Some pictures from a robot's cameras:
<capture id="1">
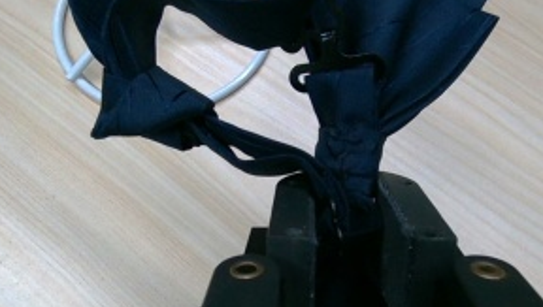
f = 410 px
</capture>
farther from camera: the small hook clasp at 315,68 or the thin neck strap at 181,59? thin neck strap
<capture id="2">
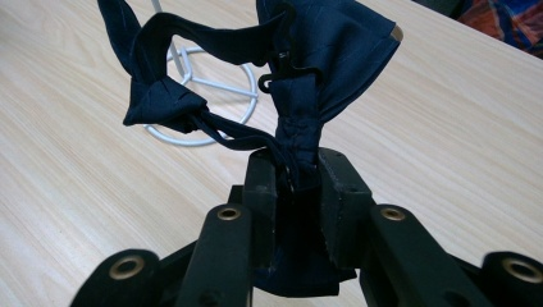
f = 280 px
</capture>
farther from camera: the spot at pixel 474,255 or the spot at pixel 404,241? spot at pixel 474,255
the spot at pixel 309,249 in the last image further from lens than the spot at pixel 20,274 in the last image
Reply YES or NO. NO
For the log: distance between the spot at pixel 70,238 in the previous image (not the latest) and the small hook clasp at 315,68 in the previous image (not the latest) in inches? 7.4
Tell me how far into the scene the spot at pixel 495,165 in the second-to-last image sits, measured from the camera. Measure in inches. 9.1
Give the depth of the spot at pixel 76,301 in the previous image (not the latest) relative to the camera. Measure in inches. 8.4
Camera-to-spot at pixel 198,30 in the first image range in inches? 10.7
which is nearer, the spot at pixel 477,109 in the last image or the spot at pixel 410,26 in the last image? spot at pixel 477,109 in the last image
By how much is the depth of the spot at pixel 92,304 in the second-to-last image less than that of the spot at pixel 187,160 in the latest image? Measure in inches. 2.9
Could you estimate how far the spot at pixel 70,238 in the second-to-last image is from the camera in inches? 8.9
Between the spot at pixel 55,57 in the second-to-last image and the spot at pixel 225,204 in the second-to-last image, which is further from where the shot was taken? spot at pixel 55,57 in the second-to-last image
